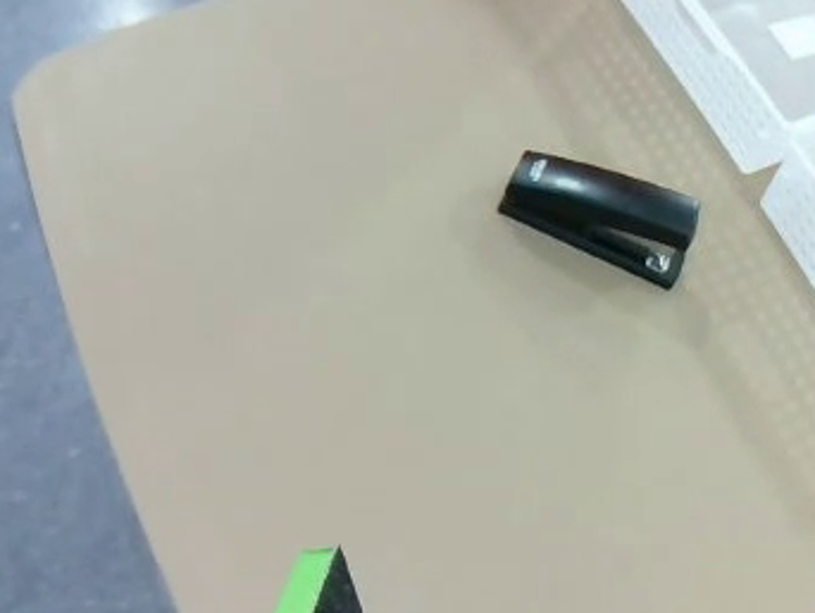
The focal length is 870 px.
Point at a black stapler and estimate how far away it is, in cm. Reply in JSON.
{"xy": [630, 223], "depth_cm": 49.6}
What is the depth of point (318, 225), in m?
0.51
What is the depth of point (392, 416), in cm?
47.1
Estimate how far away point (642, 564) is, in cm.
46.2
